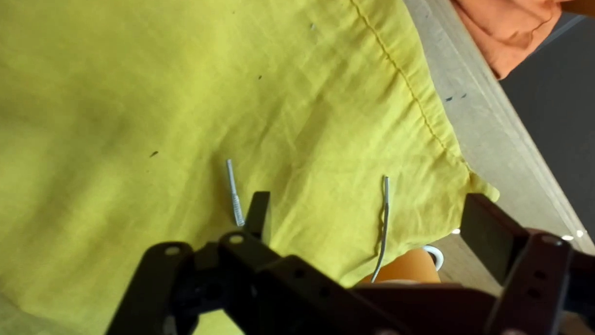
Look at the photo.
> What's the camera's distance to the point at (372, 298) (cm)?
9.0
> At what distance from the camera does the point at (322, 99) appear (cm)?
22.5
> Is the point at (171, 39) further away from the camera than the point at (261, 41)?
no
